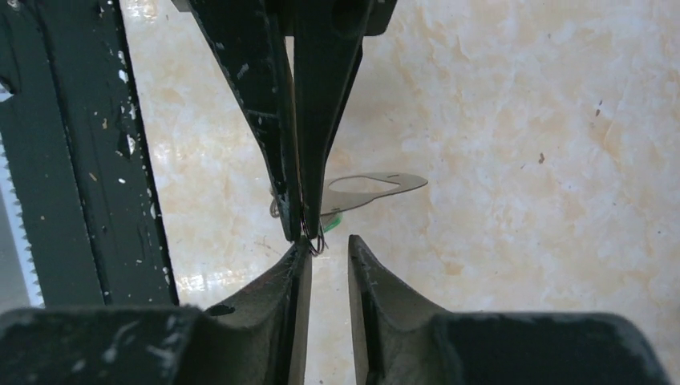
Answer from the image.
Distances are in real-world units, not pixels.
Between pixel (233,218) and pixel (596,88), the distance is 15 in.
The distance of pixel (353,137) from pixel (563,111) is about 8 in.
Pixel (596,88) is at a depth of 14 in.
